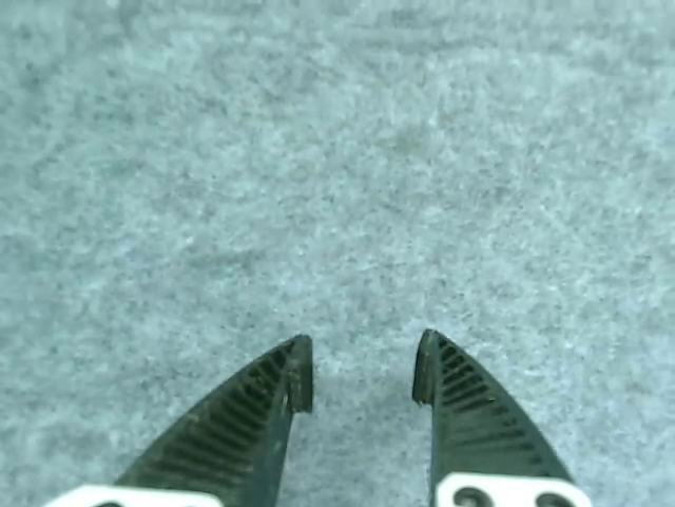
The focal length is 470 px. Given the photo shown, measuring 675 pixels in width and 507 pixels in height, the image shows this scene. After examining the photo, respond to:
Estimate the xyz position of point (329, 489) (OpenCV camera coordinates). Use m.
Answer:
(-0.005, 0.064, 0.131)

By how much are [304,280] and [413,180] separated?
0.136 ft

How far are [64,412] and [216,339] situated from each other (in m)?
0.042

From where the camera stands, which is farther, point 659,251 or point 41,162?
point 659,251

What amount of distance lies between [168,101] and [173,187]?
0.022 metres

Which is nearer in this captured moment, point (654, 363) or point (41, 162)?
point (41, 162)

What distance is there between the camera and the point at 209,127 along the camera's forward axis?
0.126m

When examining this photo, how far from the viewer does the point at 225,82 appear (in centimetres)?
12.6

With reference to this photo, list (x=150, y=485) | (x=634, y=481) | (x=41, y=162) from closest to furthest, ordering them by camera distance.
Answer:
(x=150, y=485), (x=41, y=162), (x=634, y=481)

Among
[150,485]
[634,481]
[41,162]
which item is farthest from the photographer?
[634,481]

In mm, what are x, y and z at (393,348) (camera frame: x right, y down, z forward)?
(12, 26, 133)

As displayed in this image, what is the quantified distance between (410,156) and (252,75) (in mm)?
48

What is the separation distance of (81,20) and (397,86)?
83 mm

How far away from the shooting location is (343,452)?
13.2 centimetres

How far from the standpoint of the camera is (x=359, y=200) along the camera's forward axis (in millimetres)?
131

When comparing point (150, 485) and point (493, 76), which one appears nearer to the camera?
point (150, 485)

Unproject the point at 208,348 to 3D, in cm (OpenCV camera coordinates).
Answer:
(-3.8, 2.5, 12.7)

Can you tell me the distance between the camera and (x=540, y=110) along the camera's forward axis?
137 millimetres

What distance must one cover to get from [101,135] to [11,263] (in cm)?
4.0

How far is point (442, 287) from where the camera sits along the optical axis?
0.135 metres

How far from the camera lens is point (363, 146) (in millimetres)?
131

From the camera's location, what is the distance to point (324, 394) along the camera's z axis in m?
0.131

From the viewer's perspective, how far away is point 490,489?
7.2 centimetres
